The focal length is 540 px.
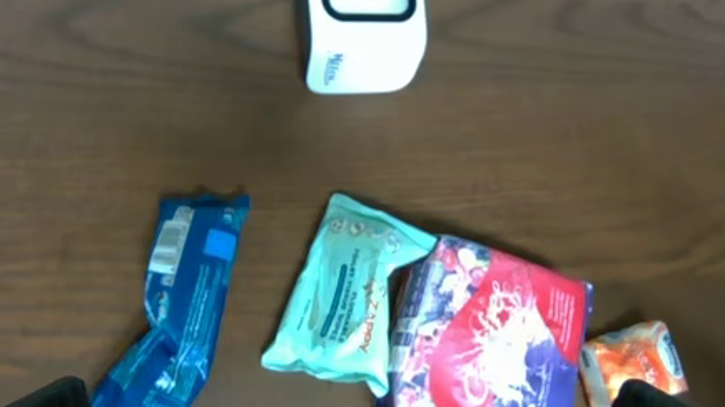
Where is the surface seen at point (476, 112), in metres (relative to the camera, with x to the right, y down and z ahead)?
(0.097, -0.077, 0.468)

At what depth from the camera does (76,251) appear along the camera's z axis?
0.340 metres

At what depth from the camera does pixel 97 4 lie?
1.328ft

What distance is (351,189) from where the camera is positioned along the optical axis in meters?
0.409

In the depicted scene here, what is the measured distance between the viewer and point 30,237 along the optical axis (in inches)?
13.20

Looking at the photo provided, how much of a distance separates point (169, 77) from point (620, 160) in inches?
15.35

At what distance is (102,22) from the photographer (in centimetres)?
40.1

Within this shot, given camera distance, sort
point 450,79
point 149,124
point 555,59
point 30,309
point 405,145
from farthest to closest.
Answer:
point 555,59, point 450,79, point 405,145, point 149,124, point 30,309

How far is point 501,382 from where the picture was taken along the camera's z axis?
325mm

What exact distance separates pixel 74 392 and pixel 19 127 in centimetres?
33.5

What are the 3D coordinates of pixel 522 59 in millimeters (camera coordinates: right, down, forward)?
(145, -132, 503)

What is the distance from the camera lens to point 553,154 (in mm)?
475

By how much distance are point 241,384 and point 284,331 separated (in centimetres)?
4.3

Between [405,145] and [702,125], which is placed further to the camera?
[702,125]

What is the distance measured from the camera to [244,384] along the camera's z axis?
340 millimetres

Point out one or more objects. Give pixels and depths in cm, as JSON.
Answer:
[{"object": "small orange sachet", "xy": [632, 362], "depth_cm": 38.4}, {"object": "blue wrapper", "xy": [167, 342], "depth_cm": 30.8}, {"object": "red-purple pouch", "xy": [485, 359], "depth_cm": 32.8}, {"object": "teal pack", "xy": [343, 292], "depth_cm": 34.5}]

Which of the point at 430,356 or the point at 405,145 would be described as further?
the point at 405,145

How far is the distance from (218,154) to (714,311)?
0.428 m
